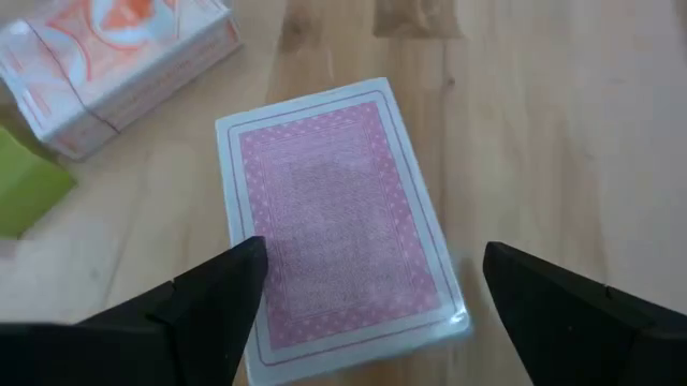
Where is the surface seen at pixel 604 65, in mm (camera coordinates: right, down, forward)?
(103, -51, 137)

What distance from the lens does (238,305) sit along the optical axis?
3.40 inches

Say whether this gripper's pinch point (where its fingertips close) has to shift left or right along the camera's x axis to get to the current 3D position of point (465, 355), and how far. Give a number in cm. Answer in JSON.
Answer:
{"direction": "right", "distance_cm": 2.7}

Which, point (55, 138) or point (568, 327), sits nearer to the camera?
point (568, 327)

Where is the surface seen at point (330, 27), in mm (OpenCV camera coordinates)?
(-6, -73, 152)

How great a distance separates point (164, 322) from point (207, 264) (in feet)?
0.088

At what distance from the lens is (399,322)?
104 millimetres

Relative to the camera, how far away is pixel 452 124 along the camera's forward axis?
0.133m

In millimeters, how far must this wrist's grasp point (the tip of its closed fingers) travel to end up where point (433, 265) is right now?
18

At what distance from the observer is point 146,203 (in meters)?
0.130

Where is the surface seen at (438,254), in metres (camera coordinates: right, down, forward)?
(0.030, 0.019, 0.110)

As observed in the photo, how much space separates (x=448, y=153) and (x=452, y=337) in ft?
0.208

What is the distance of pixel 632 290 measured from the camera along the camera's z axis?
0.360 ft

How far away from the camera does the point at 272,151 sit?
0.128m

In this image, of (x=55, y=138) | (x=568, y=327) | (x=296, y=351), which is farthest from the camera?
(x=55, y=138)

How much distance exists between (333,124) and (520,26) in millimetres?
91

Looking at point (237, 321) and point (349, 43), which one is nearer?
point (237, 321)

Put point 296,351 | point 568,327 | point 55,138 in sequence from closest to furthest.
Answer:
point 568,327, point 296,351, point 55,138

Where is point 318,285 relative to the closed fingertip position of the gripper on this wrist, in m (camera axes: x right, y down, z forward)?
(-0.019, 0.010, 0.000)

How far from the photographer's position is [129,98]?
0.133 metres

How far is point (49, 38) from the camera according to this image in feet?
0.444

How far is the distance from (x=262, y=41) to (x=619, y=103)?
0.145 metres

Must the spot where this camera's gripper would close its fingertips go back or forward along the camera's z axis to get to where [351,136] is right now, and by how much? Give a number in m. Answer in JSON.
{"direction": "forward", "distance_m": 0.019}

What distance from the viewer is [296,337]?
105 mm

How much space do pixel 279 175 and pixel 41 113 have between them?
0.295 ft

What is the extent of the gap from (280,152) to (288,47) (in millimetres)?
53

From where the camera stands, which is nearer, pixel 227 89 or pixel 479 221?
pixel 479 221
